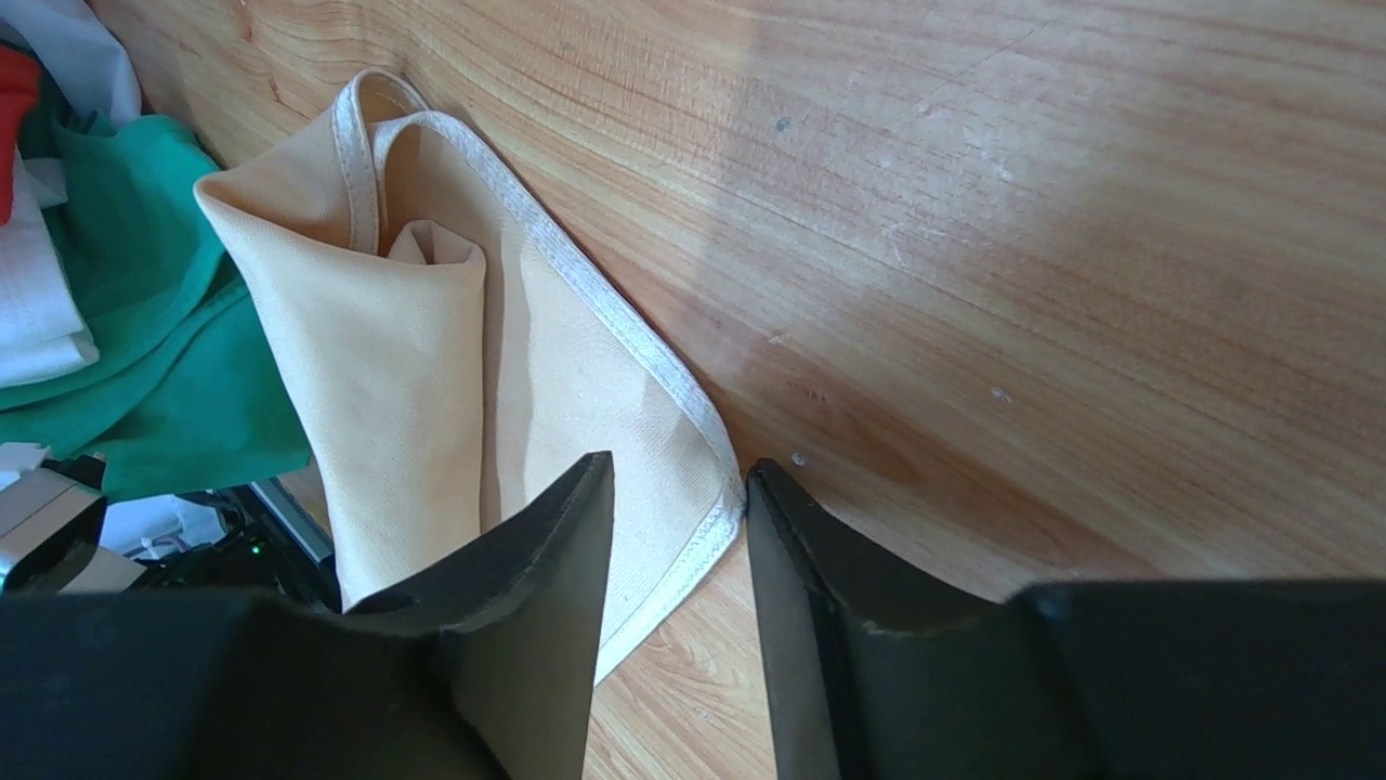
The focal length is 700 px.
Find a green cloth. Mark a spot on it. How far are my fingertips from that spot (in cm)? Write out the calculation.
Where the fingertips would meet: pixel (681, 468), depth ≈ 14.9 cm
Green cloth: pixel (175, 404), depth ≈ 30.0 cm
Forward = object depth - fingertip depth = 30.0 - 14.9 = 15.1 cm
Right of the fingertips ≈ -22.0 cm
Down from the fingertips ≈ -1.0 cm
Straight-line distance = √(forward² + right² + down²) = √(15.1² + (-22.0)² + (-1.0)²) = 26.7 cm
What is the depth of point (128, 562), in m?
0.275
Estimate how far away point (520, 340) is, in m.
0.188
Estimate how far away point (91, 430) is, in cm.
28.3
